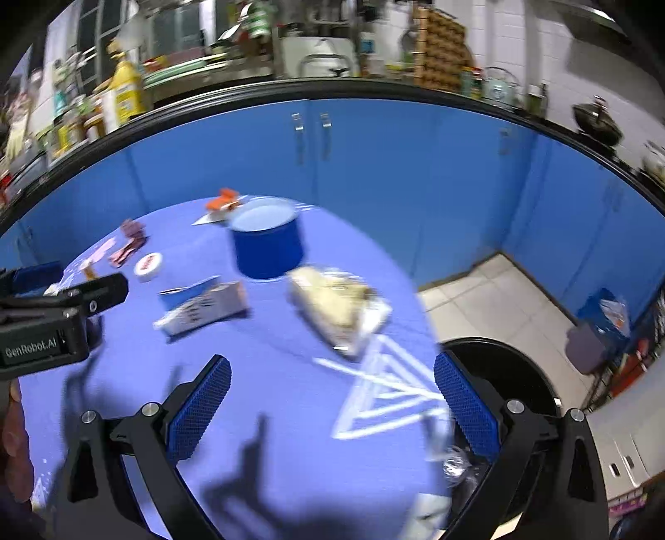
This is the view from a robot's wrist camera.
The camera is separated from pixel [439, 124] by 56 cm.
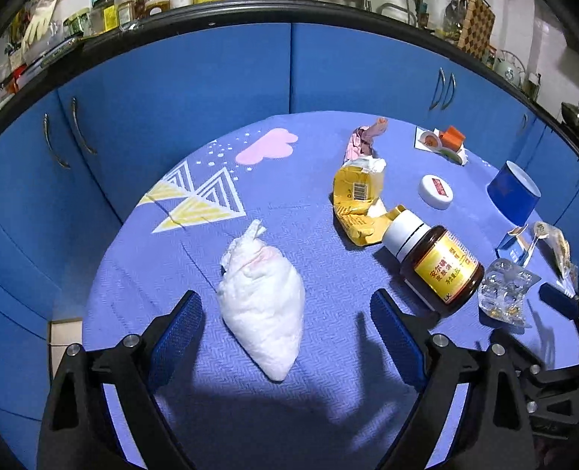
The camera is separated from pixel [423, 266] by 11 cm.
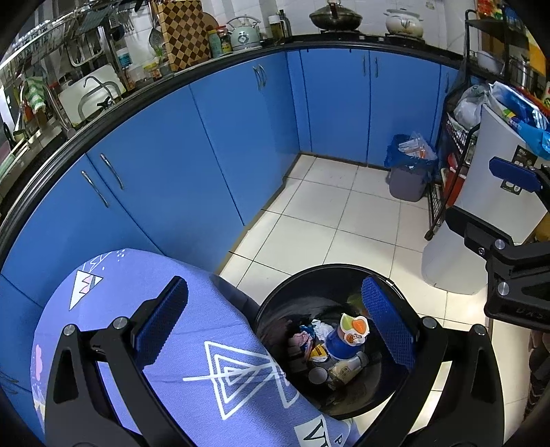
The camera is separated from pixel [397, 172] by 93 cm.
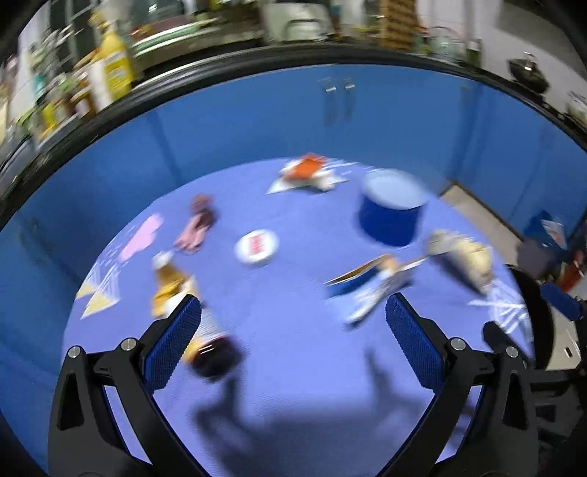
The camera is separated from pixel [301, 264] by 23 cm.
